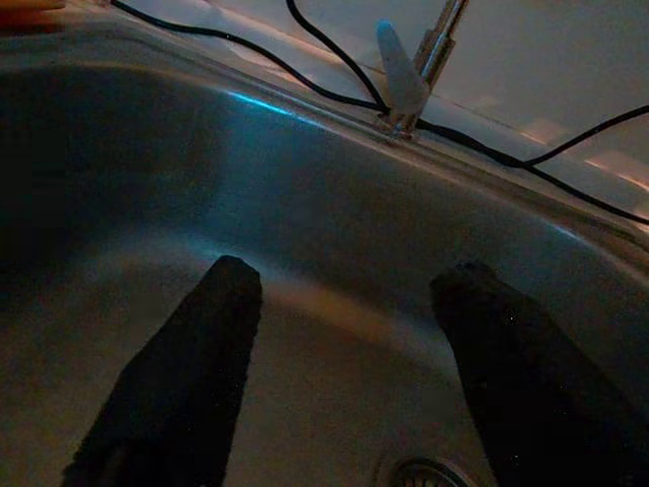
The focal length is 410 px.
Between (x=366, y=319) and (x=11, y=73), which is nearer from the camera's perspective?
(x=11, y=73)

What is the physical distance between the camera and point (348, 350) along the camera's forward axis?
358 mm

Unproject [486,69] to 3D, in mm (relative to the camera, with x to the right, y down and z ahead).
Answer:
(133, -141, 336)

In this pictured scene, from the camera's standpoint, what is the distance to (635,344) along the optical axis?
0.894 feet

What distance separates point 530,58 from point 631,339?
224mm

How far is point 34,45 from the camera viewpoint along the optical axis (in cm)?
25.0

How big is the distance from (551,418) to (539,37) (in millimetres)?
346

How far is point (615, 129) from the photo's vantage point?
0.35m

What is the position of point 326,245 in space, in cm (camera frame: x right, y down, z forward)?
(0.1, 0.4, 34.5)

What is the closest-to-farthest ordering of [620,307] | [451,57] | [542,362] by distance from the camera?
[542,362] → [620,307] → [451,57]

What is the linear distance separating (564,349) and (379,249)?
0.868 feet

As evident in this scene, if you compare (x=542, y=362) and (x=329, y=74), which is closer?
(x=542, y=362)

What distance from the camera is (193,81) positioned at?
0.30m

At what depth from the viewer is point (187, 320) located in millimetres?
73

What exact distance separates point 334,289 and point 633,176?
286 millimetres

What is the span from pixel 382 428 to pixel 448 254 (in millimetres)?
147

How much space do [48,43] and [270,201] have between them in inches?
7.05

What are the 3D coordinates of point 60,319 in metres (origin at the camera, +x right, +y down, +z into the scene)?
(-0.186, 0.056, 0.287)

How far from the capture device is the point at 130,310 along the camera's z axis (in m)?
0.31

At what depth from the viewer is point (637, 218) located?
1.248ft

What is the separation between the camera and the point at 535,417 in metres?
0.07

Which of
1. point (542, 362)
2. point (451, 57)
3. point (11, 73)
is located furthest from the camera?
point (451, 57)

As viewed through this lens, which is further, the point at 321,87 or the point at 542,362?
the point at 321,87
